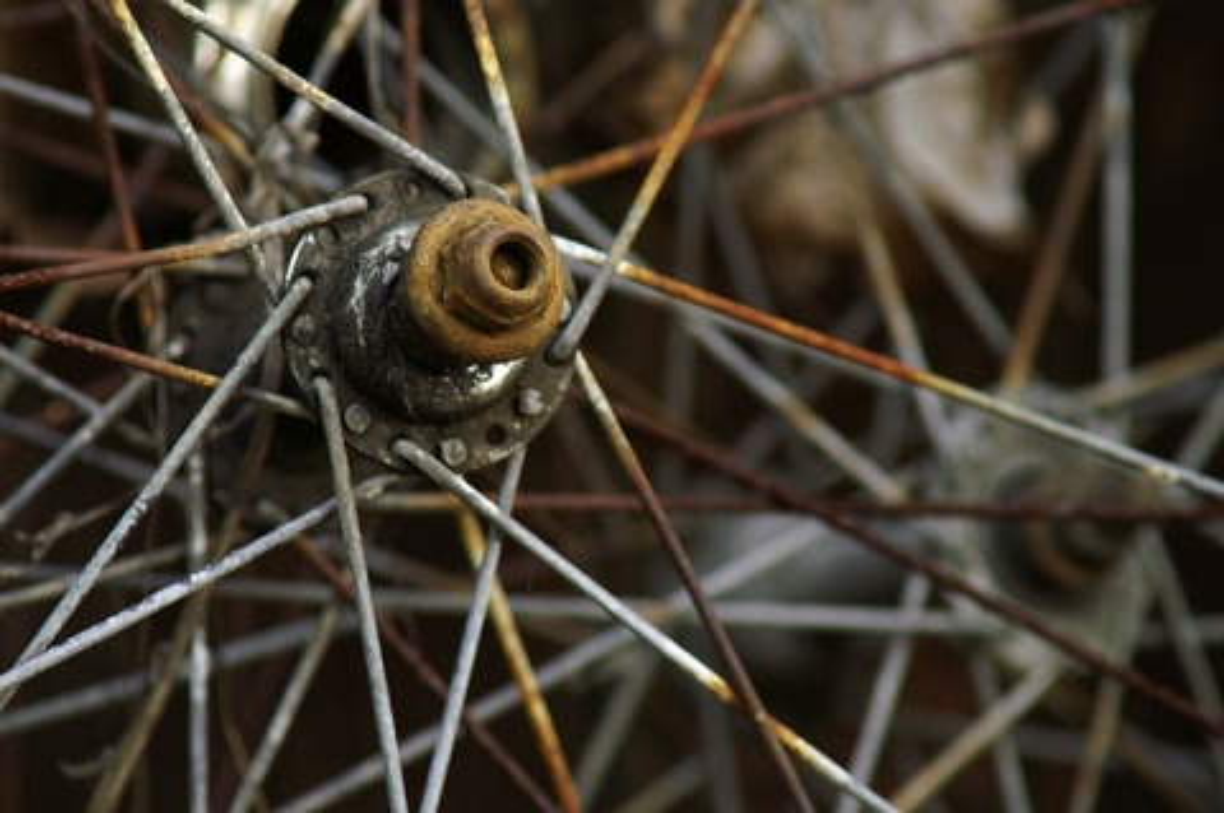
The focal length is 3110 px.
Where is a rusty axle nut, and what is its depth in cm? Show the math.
Pixel: (483, 281)
Edge pixels: (442, 210), (526, 355)
Size in pixels = sqrt((526 - 442)**2 + (355 - 210)**2) = 168 px
Actual size ~ 2.0 cm
Distance from the camera = focal length * actual size / size in pixels = 3110 * 2.0 / 168 = 37.0 cm
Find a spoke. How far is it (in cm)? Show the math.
Pixel: (1118, 194)
Edge pixels: (1118, 373), (1120, 16)
Size in pixels = sqrt((1120 - 1118)**2 + (373 - 16)**2) = 357 px
Actual size ~ 6.8 cm
Distance from the camera = focal length * actual size / size in pixels = 3110 * 6.8 / 357 = 59.2 cm
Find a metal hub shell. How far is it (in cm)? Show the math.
Pixel: (409, 345)
Edge pixels: (353, 187), (498, 460)
Size in pixels = sqrt((498 - 353)**2 + (460 - 187)**2) = 309 px
Actual size ~ 3.9 cm
Distance from the camera = focal length * actual size / size in pixels = 3110 * 3.9 / 309 = 39.3 cm
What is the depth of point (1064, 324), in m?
0.780
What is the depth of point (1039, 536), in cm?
58.5
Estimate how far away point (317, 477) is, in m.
0.443
